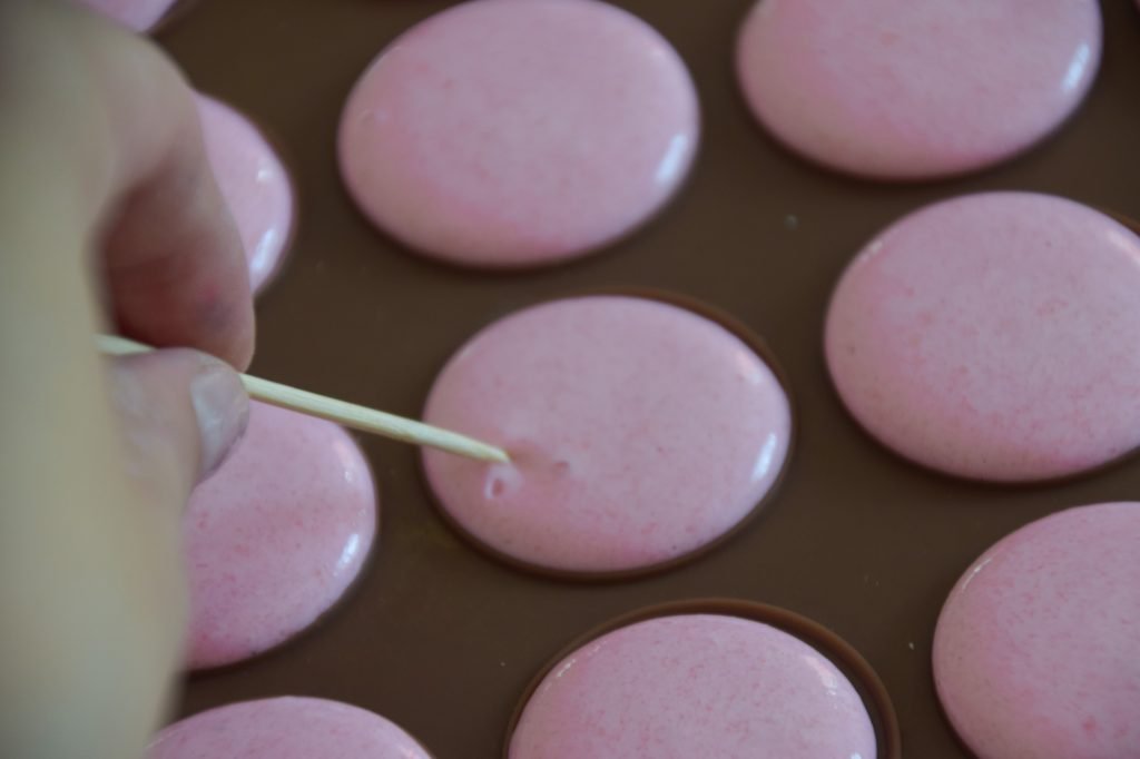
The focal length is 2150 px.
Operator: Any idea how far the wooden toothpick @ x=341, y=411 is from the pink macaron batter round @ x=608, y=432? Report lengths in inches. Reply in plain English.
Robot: The 3D distance between the wooden toothpick @ x=341, y=411 and the pink macaron batter round @ x=608, y=432 comes to 1.5 in.
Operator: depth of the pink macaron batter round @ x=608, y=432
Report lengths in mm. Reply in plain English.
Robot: Measured from the camera, the pink macaron batter round @ x=608, y=432 is 249 mm away.
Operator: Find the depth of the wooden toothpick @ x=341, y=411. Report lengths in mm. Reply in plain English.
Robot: Along the camera's viewing axis, the wooden toothpick @ x=341, y=411 is 225 mm out.
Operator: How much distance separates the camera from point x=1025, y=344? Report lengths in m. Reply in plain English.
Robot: Measured from the camera, point x=1025, y=344 is 0.247 m away.
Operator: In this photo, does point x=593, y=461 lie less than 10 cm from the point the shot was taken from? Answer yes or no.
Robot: no
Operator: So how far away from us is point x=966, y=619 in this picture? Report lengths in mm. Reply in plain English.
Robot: The range from the camera to point x=966, y=619 is 231 mm.
